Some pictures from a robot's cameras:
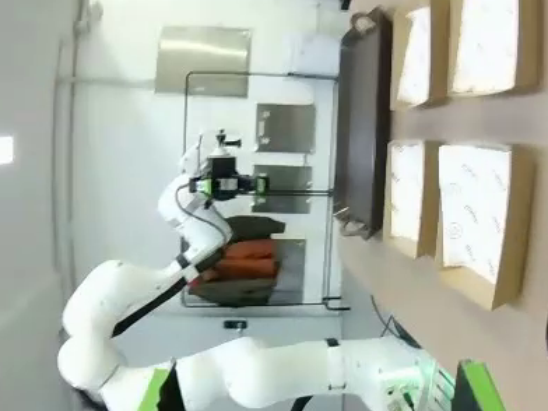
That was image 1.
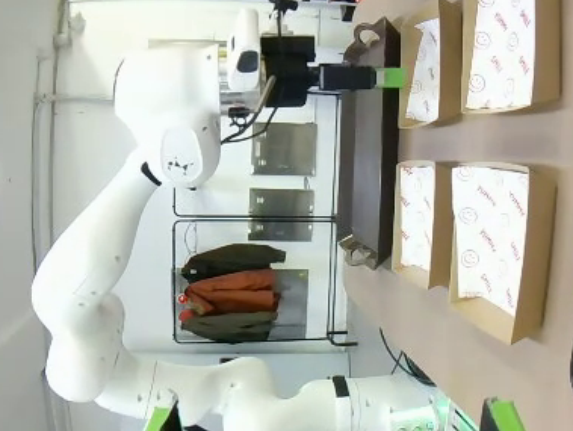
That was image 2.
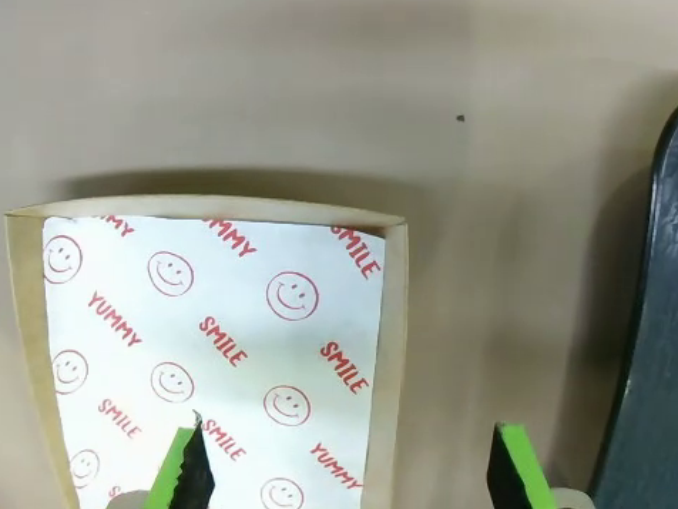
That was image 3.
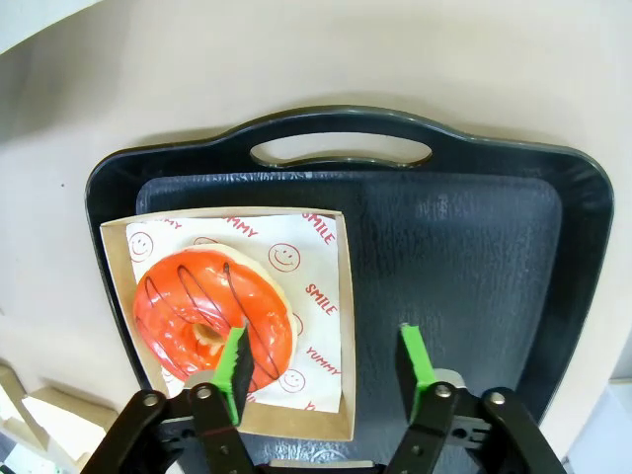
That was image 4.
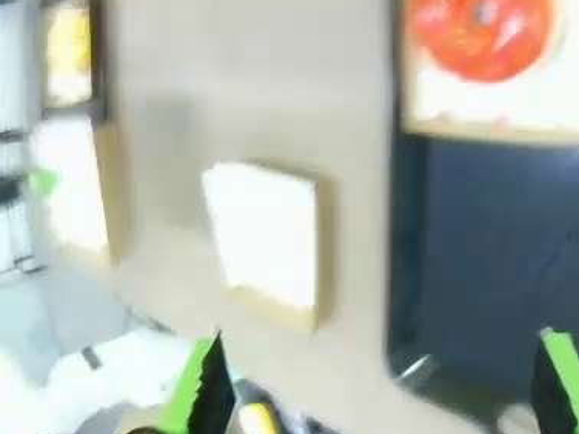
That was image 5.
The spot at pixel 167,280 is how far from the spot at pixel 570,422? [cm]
About 67.1 cm.
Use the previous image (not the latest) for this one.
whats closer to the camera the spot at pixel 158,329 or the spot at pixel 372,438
The spot at pixel 158,329.
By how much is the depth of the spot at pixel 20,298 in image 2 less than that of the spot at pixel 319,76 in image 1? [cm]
63.7 cm.
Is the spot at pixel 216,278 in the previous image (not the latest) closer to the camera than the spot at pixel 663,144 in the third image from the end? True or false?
False.
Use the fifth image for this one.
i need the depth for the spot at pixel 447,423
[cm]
About 43.8 cm.
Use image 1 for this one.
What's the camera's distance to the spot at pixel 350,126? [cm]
About 102.8 cm.
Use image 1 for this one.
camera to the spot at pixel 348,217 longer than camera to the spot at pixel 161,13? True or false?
False.
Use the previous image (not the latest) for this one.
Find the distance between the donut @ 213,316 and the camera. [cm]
About 17.2 cm.
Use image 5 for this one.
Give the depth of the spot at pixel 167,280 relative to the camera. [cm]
About 72.8 cm.
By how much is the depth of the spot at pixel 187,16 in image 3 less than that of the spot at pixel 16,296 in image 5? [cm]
382.0 cm.
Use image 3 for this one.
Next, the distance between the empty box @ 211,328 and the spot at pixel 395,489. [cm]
About 9.7 cm.
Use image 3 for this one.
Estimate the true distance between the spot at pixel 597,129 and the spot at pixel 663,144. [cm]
About 3.1 cm.
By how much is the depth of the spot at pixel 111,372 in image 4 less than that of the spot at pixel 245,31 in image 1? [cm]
391.5 cm.
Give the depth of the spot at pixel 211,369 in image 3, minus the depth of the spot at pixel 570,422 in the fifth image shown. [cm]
9.2 cm.
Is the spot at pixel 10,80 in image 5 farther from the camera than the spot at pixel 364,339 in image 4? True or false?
True.
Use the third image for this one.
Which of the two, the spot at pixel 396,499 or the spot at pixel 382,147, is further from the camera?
The spot at pixel 396,499.
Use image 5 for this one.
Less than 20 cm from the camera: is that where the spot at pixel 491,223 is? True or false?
False.
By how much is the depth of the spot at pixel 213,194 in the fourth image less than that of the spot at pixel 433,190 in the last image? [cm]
20.2 cm.
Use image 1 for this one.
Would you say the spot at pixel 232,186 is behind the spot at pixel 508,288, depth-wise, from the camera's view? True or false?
True.
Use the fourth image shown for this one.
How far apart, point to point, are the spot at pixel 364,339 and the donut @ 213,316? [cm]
About 9.2 cm.
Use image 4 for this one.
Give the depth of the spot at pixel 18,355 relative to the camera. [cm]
About 29.8 cm.
